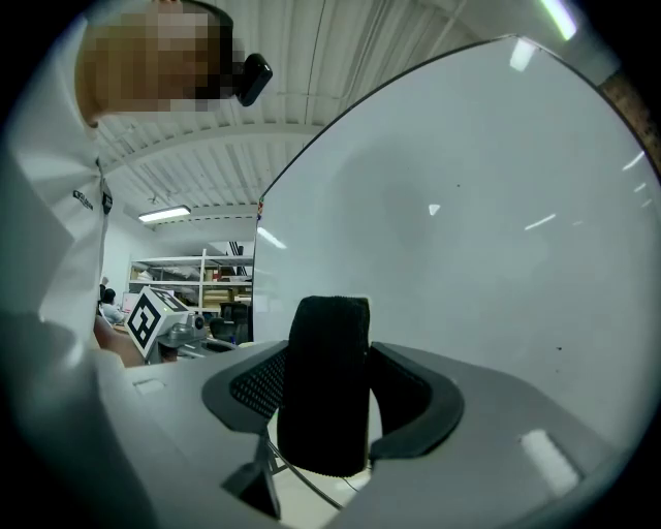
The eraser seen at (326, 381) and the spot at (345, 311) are 4.8 cm apart.
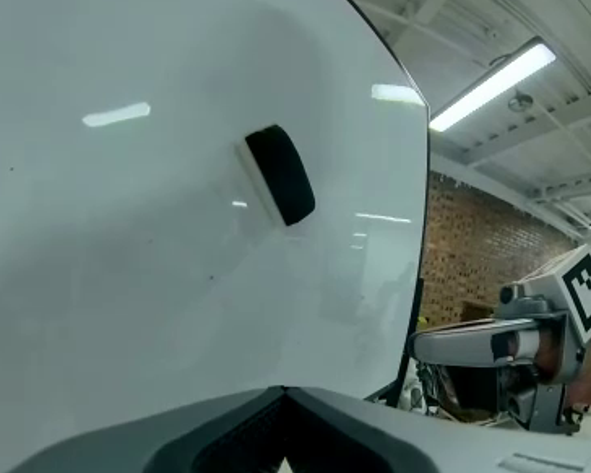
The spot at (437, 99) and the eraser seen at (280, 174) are 270.7 cm apart.
